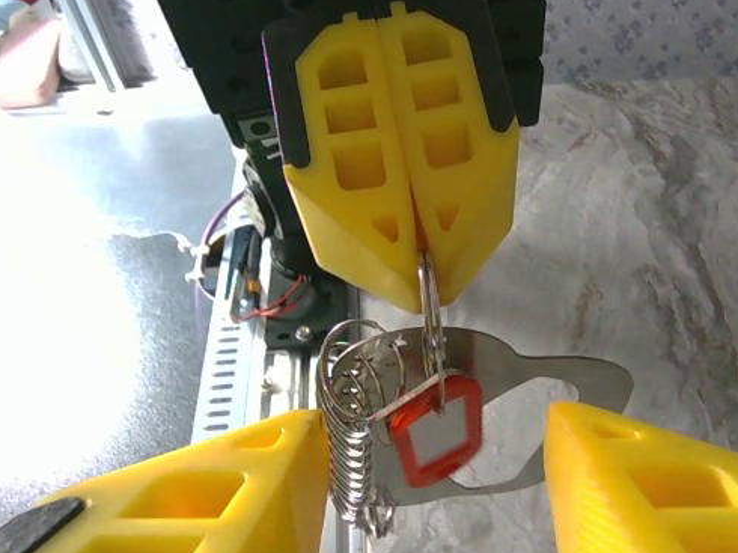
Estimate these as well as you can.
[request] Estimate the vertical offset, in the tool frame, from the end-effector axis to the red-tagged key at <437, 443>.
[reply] 27 millimetres down
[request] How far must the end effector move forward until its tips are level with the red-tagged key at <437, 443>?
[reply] 23 millimetres
